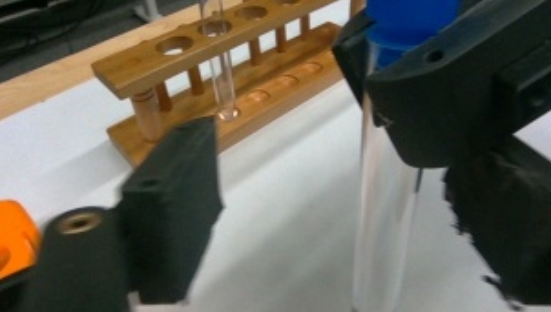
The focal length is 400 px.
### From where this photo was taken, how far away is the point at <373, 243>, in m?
About 0.089 meters

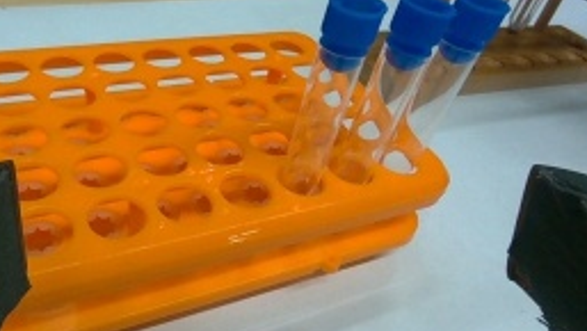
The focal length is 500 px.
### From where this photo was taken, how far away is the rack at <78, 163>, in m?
About 0.162 meters

